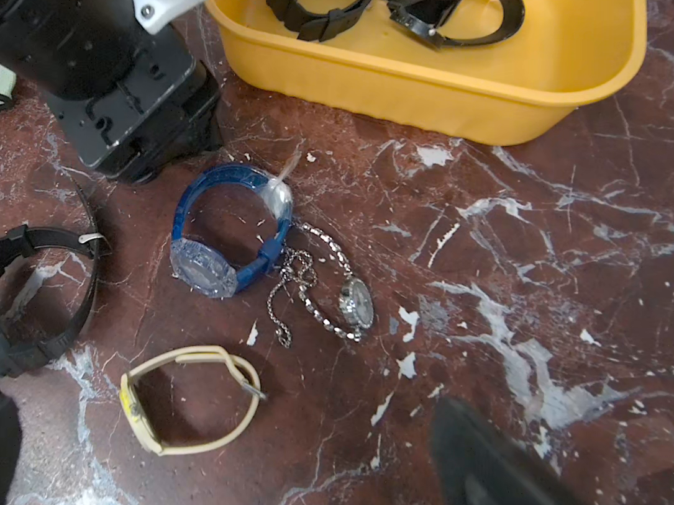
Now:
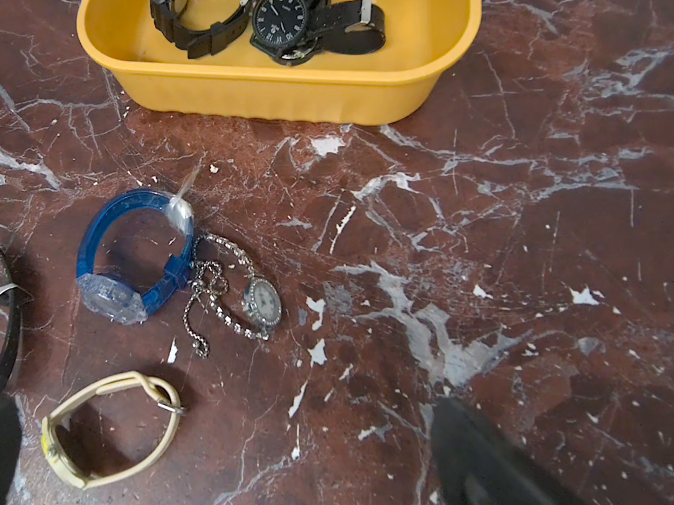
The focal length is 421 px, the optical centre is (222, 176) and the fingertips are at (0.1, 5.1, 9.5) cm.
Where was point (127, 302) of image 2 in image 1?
[222, 275]
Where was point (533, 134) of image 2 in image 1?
[659, 185]
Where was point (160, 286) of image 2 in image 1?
[255, 265]
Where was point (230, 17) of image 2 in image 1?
[350, 5]
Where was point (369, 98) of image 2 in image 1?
[501, 115]
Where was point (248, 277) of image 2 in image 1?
[341, 274]
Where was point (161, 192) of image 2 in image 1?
[260, 170]
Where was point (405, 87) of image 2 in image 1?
[545, 110]
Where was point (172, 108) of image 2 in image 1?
[275, 87]
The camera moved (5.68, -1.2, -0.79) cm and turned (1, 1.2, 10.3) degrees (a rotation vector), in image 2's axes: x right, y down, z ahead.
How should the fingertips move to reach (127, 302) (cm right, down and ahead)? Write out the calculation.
Match in image 1: (222, 275)
Lens distortion: small
Without the rotation = (222, 275) rotated by (-1, -1.2, -10.3) degrees = (232, 282)
Disparity in x = 232 − 127 = 105 px
Pixels from centre = 232 − 222 = 10 px
Depth = (focal length × move right − pixels from centre × move ahead) ÷ disparity = (421 × 5.68 − 10 × (-0.79)) ÷ 105 = (2391.28 − (-7.9)) ÷ 105 = 2399.18 ÷ 105 = 22.8 cm
Right of the camera ≈ -5.2 cm
Down from the camera ≈ 6.4 cm
From the fingertips = (right, down, depth) − fingertips = (-5.2, 6.4, 22.8) − (0.1, 5.1, 9.5) = (-5.3, 1.3, 13.3) cm
Would closing now pinch that exact spot? no
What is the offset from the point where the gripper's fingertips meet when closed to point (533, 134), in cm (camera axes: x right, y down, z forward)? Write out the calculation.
Match in image 1: (659, 185)
Lens distortion: small
Without the rotation = (659, 185) rotated by (-1, -1.2, -10.3) degrees = (636, 116)
Disparity in x = 636 − 533 = 103 px
Pixels from centre = 636 − 222 = 414 px
Depth = (focal length × move right − pixels from centre × move ahead) ÷ disparity = (421 × 5.68 − 414 × (-0.79)) ÷ 103 = (2391.28 − (-327.06)) ÷ 103 = 2718.34 ÷ 103 = 26.4 cm
Right of the camera ≈ 19.6 cm
Down from the camera ≈ -2.5 cm
From the fingertips = (right, down, depth) − fingertips = (19.6, -2.5, 26.4) − (0.1, 5.1, 9.5) = (19.5, -7.6, 16.9) cm
Would closing now pinch that exact spot? no
